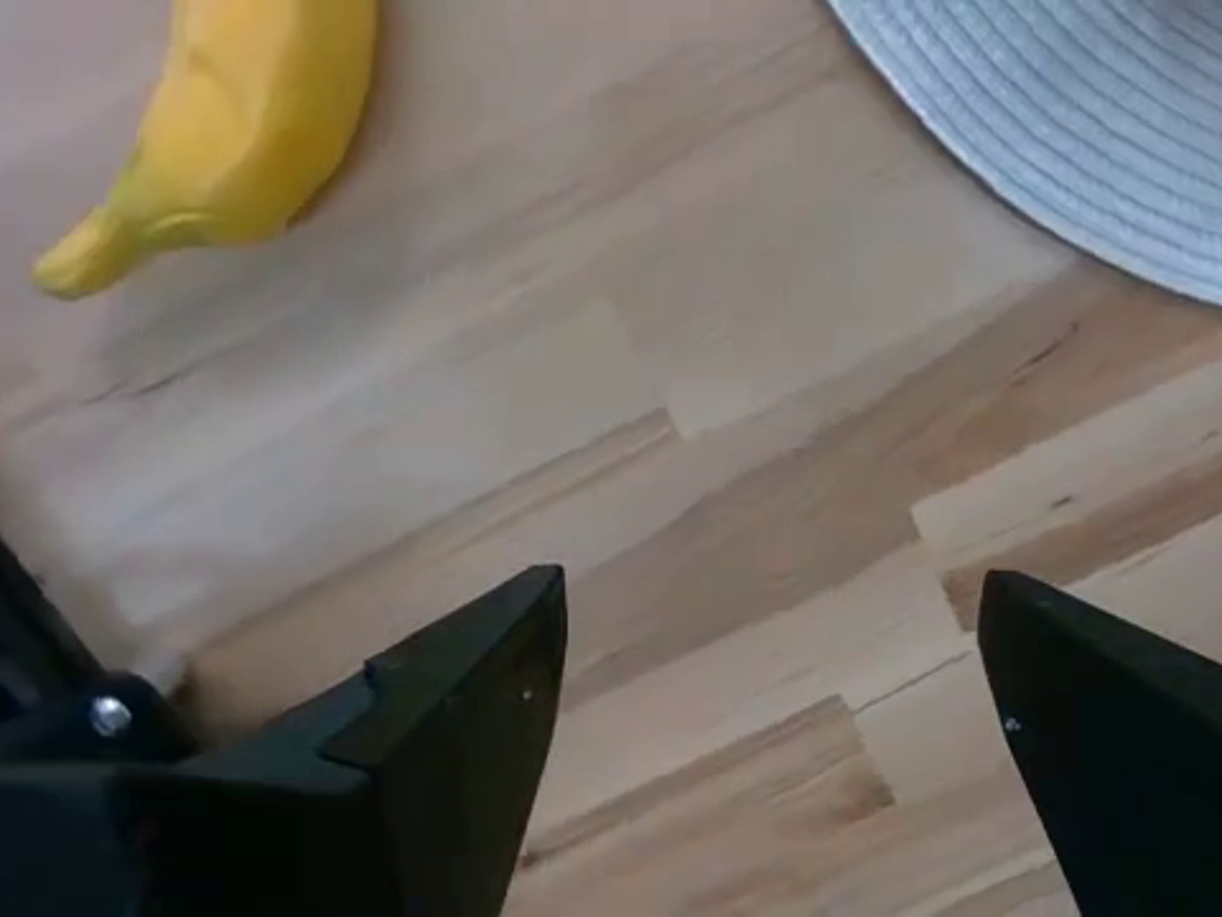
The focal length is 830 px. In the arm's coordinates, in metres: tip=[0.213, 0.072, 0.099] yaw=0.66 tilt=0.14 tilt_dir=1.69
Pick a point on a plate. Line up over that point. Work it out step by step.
Plate: at (1220, 154)
Spot straight below the gripper: (723, 436)
Error right in the picture ≈ 0.130 m
Error up in the picture ≈ 0.073 m
Picture right, in the arm's axes = (cos(yaw), sin(yaw)) = (cos(0.66), sin(0.66)) = (0.790, 0.613)
Picture up, in the arm's axes = (-sin(yaw), cos(yaw)) = (-0.613, 0.790)
Move = error right × picture right + error up × picture up = 0.130 × (0.790, 0.613) + 0.073 × (-0.613, 0.790) = (0.058, 0.137) m
Goal = tip + move = (0.213, 0.072) + (0.058, 0.137) = (0.271, 0.209) m
Length of the move = √(0.058² + 0.137²) = 0.149 m
Lined up before moving (within 0.02 m)? 0.149 ≥ 0.02, so no
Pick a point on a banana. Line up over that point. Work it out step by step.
Banana: at (230, 115)
Spot straight below the gripper: (723, 436)
Error right in the picture ≈ -0.104 m
Error up in the picture ≈ 0.076 m
Picture right, in the arm's axes = (cos(yaw), sin(yaw)) = (cos(0.66), sin(0.66)) = (0.790, 0.613)
Picture up, in the arm's axes = (-sin(yaw), cos(yaw)) = (-0.613, 0.790)
Move = error right × picture right + error up × picture up = -0.104 × (0.790, 0.613) + 0.076 × (-0.613, 0.790) = (-0.129, -0.004) m
Goal = tip + move = (0.213, 0.072) + (-0.129, -0.004) = (0.084, 0.068) m
Length of the move = √((-0.129)² + (-0.004)²) = 0.129 m
Lined up before moving (within 0.02 m)? 0.129 ≥ 0.02, so no
